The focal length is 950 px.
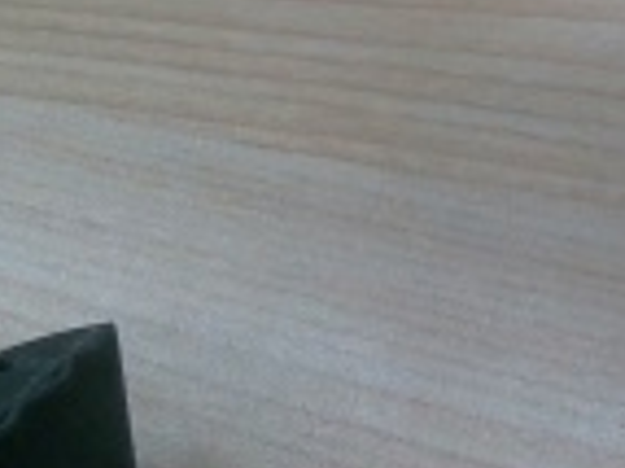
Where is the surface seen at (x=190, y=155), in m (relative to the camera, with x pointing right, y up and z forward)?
(-0.015, 0.010, 0.128)

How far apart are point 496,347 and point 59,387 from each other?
0.157 ft

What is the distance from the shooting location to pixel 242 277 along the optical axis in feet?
0.386

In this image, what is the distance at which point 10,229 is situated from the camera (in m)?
0.128

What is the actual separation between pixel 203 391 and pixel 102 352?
2.6 centimetres

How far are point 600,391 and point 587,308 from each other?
0.034 ft

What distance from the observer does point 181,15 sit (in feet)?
0.460

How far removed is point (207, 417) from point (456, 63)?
0.056 meters

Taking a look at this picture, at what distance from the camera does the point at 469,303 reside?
0.110m

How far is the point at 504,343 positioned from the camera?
0.106 m

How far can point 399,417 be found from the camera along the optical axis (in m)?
0.105

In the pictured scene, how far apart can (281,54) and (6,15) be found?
40 mm

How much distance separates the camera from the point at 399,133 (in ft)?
0.405

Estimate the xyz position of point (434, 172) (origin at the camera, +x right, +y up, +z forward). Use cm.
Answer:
(1.6, 0.8, 12.0)

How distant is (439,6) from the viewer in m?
0.133

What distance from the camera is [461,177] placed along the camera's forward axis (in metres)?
0.118

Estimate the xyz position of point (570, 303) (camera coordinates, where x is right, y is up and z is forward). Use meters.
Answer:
(0.030, -0.008, 0.107)
